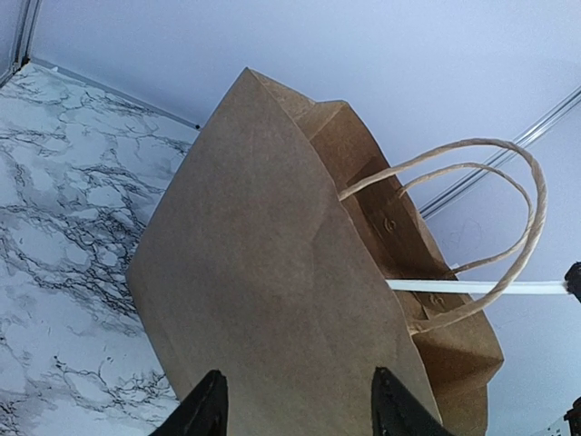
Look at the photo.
(1) How far do you reckon the spot at (167, 103) is from the spot at (430, 394), in mm? A rough figure will do. Number only.
Solution: 661
(2) is the spot at (94, 233) more distant from the lens than the spot at (430, 394)
(Y/N)
Solution: Y.
(3) Give the depth of the spot at (192, 206) relative to the camera. Report lengths in mm. A rough figure will do. Number only.
Solution: 214
(4) Out of the spot at (167, 103) and the spot at (358, 260), which one is the farther away?
Solution: spot at (167, 103)
(5) depth from camera for the spot at (163, 163)
Report lengths in mm. A rough figure will do. Number only.
Solution: 494
(6) What's the depth to the spot at (508, 355), in mm? A rough figure will do. Number only.
Solution: 639
(7) Measure the spot at (358, 260) to the spot at (94, 233), straight line. Report lengths in mm. A rough figure will do. Number only.
Solution: 361
